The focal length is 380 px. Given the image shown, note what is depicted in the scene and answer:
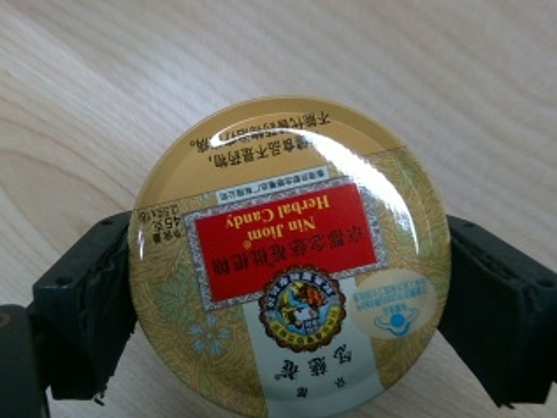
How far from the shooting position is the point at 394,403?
125 millimetres

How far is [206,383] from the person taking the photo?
7.3cm

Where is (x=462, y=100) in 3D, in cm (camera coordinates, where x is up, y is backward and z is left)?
(3.7, -13.7, -6.3)

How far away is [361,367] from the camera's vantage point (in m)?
0.07

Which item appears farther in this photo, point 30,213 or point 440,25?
point 440,25

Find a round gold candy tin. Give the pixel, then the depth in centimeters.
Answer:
(289, 262), 7.6 centimeters

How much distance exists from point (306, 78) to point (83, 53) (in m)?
0.08

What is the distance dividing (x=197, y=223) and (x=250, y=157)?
0.02 metres

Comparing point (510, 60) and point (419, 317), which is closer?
point (419, 317)

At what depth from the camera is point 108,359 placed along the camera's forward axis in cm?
6.9

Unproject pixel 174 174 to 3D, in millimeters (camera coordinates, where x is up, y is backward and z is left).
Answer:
(7, -76, 21)

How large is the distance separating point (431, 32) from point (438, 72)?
0.049ft

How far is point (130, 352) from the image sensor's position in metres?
0.12

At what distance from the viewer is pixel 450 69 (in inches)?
5.42

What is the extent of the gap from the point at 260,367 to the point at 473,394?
90mm

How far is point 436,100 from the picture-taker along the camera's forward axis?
136 millimetres

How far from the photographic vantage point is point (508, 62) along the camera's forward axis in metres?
0.14

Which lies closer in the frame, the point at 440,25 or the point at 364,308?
the point at 364,308
